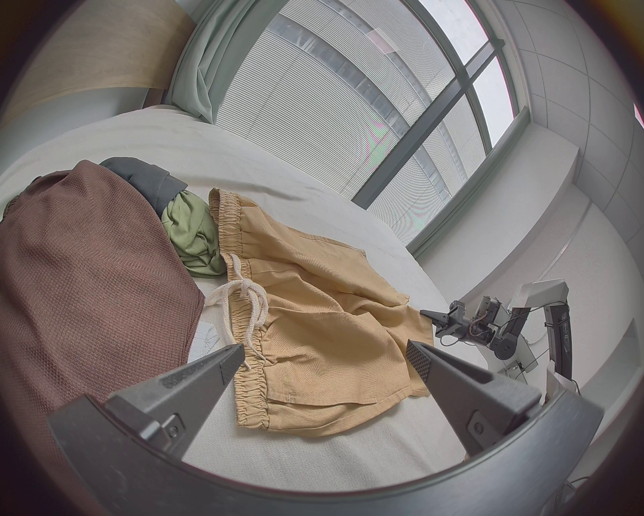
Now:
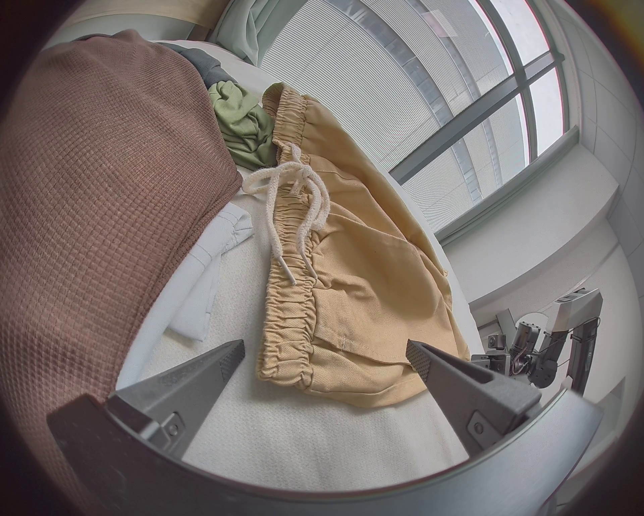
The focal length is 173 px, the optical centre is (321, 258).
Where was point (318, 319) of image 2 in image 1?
[268, 388]
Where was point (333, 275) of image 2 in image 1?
[277, 355]
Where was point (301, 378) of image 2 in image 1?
[262, 423]
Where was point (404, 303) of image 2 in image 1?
[350, 352]
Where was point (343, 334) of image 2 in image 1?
[288, 393]
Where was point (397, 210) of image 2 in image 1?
[332, 279]
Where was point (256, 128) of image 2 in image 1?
[206, 244]
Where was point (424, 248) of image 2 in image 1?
[369, 295]
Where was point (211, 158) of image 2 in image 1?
[179, 293]
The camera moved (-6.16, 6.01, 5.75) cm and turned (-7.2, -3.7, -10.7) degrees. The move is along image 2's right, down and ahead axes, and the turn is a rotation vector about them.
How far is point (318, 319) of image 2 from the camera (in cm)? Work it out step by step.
Match in image 1: (268, 388)
Lens distortion: too large to triangulate
Depth by eye ≈ 10.0 cm
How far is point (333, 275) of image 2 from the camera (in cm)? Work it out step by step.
Match in image 1: (277, 355)
Lens distortion: too large to triangulate
Depth by eye ≈ 12.7 cm
